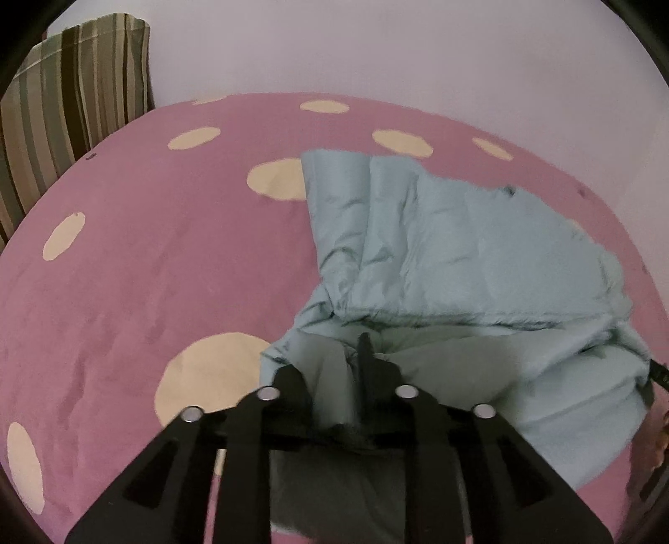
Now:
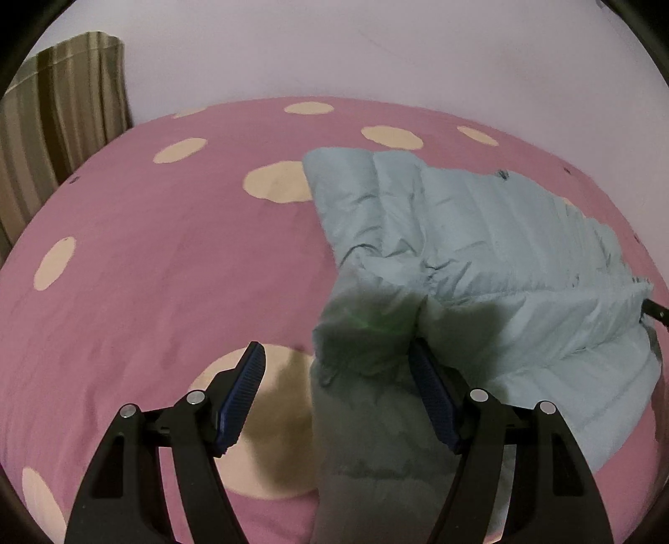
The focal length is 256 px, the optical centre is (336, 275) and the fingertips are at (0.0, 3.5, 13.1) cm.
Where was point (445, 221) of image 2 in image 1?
[434, 232]
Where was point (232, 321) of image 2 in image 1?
[214, 307]
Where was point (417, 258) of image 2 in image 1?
[397, 267]
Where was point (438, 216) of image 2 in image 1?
[427, 227]
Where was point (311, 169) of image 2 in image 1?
[307, 169]
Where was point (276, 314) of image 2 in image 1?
[254, 305]
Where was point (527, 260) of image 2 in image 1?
[511, 281]
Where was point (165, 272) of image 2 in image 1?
[161, 255]
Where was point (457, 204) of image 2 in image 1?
[450, 215]
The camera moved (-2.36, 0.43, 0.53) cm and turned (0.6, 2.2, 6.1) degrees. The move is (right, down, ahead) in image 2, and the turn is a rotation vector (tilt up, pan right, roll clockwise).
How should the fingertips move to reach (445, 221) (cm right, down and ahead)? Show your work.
Same point in image 1: (434, 232)
Lens distortion: too large to triangulate
Depth by eye ≈ 20.2 cm
Right of the camera ≈ 9.4 cm
Down from the camera ≈ -4.7 cm
Offset = (right, down, depth) − fingertips = (9.4, -4.7, 20.2) − (0.0, 3.5, 13.1) = (9.4, -8.2, 7.1) cm
Between the fingers? no
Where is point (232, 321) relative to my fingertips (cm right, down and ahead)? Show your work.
Same point in image 1: (214, 307)
Lens distortion: too large to triangulate
Depth by eye ≈ 17.1 cm
Right of the camera ≈ -7.5 cm
Down from the camera ≈ 3.3 cm
Offset = (right, down, depth) − fingertips = (-7.5, 3.3, 17.1) − (0.0, 3.5, 13.1) = (-7.5, -0.2, 4.0) cm
Between the fingers? no
